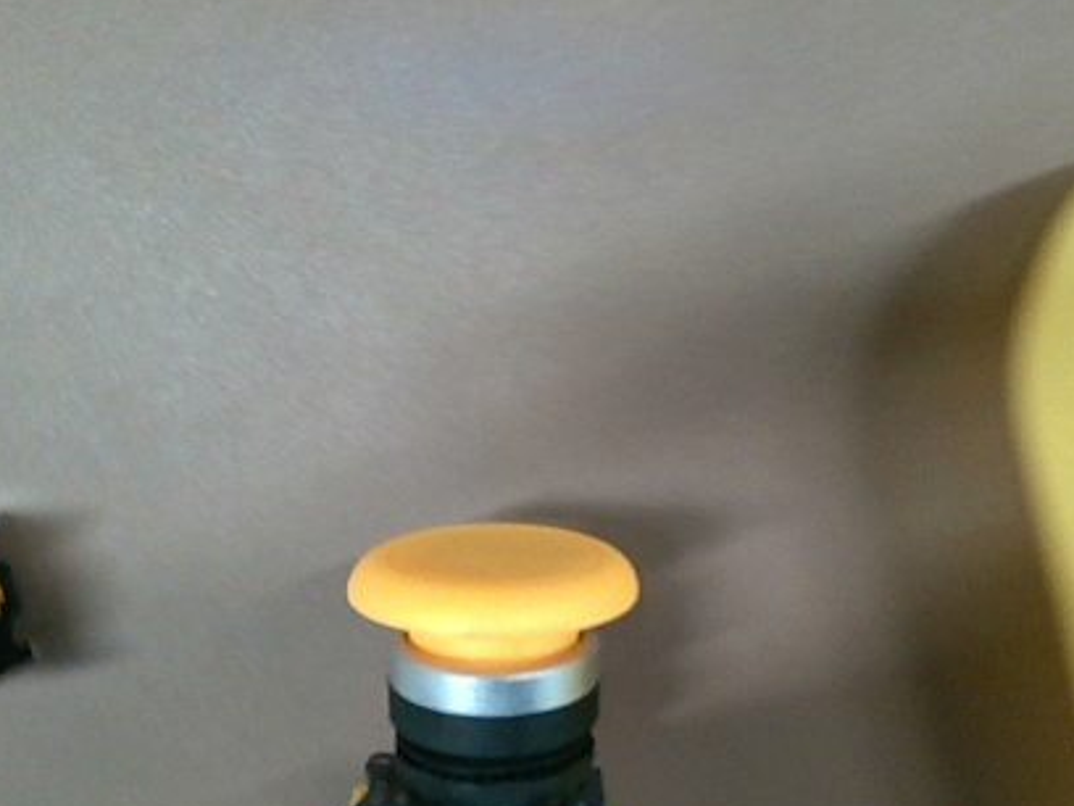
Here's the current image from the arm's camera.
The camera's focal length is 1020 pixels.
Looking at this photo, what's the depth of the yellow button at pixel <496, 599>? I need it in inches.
It's roughly 5 in from the lens.
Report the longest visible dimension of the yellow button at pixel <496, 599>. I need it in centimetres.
Around 4 cm, longest side.
